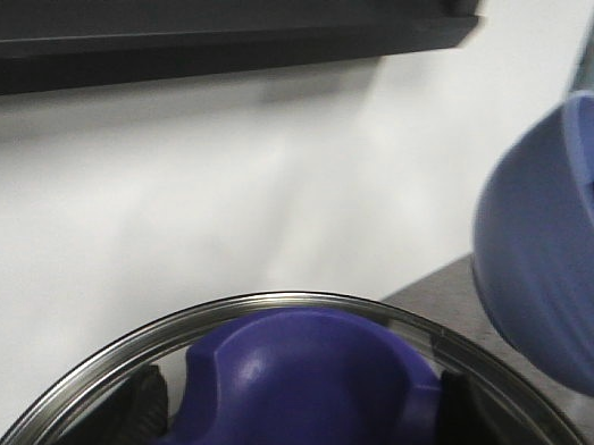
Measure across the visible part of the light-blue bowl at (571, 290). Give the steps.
Actual span ≈ 12.1 cm
Edge pixels: (569, 99), (569, 386)
Span in the image = 386 - 99 = 287 px
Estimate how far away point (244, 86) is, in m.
0.368
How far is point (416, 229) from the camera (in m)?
0.630
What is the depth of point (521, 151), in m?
0.239
